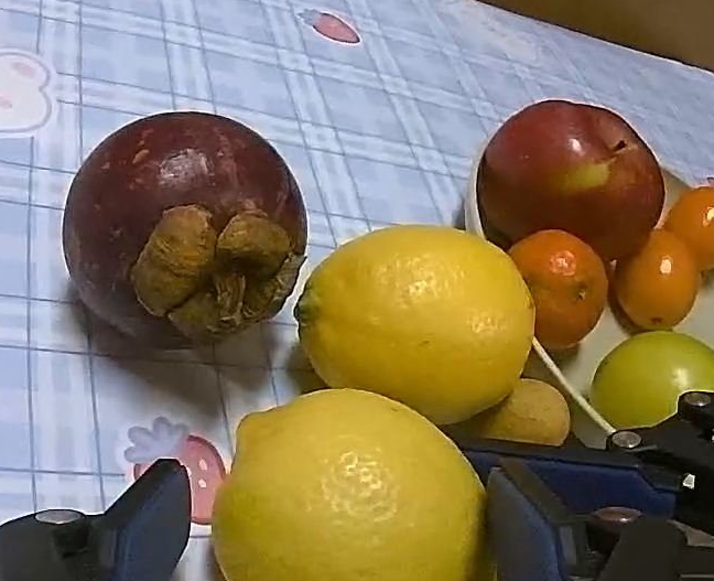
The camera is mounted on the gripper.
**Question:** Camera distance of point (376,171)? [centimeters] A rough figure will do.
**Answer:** 30 cm

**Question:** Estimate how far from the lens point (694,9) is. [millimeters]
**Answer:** 619 mm

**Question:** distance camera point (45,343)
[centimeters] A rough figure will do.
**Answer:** 19 cm

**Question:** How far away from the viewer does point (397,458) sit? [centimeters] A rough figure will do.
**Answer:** 15 cm

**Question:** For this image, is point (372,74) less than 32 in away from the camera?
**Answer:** yes

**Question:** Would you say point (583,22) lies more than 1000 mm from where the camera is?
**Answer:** no

